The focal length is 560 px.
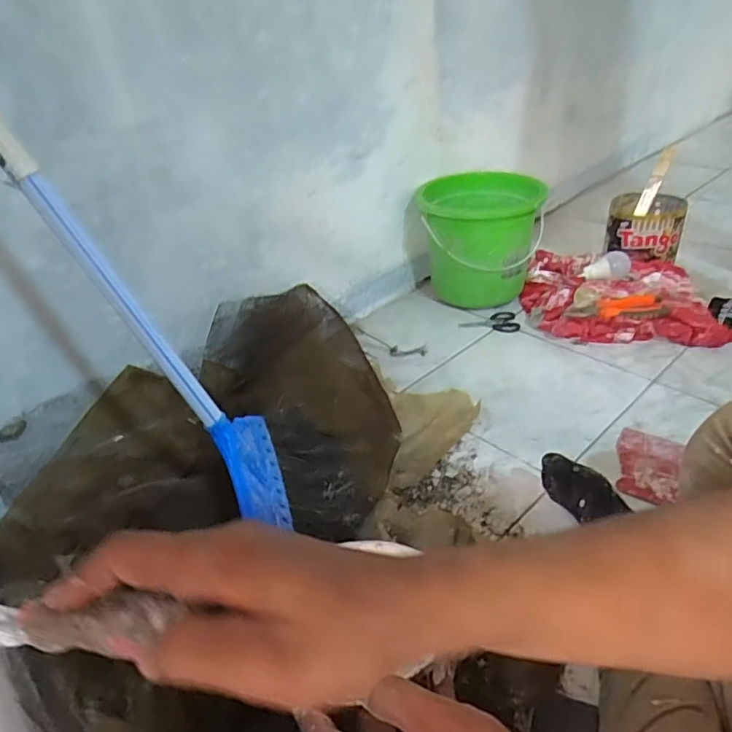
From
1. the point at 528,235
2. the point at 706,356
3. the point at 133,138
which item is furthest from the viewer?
the point at 528,235

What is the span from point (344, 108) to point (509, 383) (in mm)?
586

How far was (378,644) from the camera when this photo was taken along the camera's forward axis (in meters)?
0.23

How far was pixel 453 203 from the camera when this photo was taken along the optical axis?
4.225 ft

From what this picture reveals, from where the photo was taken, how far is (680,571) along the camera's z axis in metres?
0.28

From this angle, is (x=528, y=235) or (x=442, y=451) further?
(x=528, y=235)

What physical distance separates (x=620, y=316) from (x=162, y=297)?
83.4 cm

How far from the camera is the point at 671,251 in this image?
1.26 metres

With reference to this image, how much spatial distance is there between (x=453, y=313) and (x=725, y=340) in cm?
52.0

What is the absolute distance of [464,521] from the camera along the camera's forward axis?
704 mm

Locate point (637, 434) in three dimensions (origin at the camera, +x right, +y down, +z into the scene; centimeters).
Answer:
(41.3, 10.4, 85.2)

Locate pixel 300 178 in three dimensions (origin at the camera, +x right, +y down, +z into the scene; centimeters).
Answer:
(-12.0, -34.1, 101.5)

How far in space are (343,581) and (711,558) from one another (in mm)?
191

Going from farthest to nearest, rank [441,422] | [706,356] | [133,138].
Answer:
[706,356], [441,422], [133,138]

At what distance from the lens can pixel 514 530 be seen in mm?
721

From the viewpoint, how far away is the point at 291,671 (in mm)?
210

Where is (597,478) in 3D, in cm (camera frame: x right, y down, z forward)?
(27.5, 13.4, 66.4)

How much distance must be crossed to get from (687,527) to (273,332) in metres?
0.81

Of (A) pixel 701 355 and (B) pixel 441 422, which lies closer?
(B) pixel 441 422

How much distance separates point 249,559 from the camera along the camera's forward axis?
23.4 centimetres

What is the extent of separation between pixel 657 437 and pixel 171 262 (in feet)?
2.57

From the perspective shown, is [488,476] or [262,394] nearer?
[488,476]

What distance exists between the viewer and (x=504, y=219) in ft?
3.56
